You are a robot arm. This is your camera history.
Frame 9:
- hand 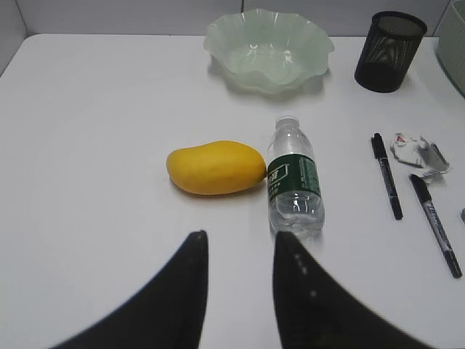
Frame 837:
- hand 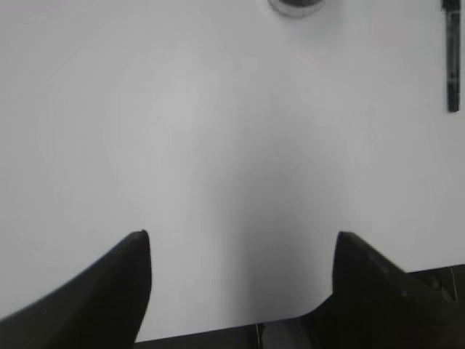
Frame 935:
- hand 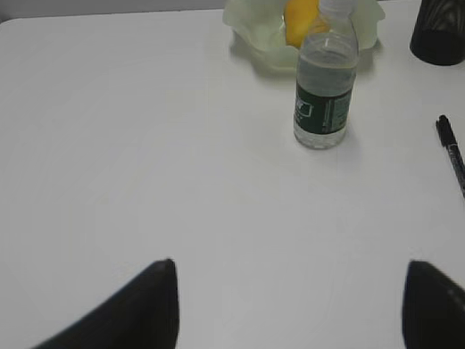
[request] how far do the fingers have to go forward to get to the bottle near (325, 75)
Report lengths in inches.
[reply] around 12.7 inches
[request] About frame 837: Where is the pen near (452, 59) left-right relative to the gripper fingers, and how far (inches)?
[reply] right: 7.9 inches
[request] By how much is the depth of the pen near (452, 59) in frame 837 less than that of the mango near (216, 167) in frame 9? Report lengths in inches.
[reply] 2.7 inches
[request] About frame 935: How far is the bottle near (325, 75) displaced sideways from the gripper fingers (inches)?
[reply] right: 1.5 inches
